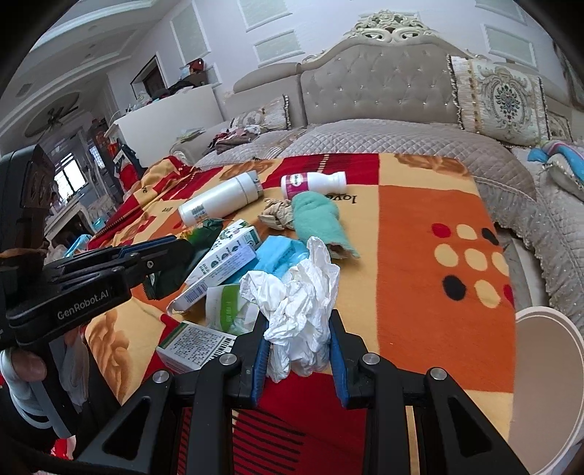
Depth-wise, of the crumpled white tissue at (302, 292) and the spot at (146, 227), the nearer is the crumpled white tissue at (302, 292).
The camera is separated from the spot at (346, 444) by 12 cm.
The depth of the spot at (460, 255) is 21 cm.
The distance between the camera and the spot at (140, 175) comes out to 133 cm.
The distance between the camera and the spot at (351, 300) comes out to 22 cm.
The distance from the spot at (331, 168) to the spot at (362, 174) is 8 cm.
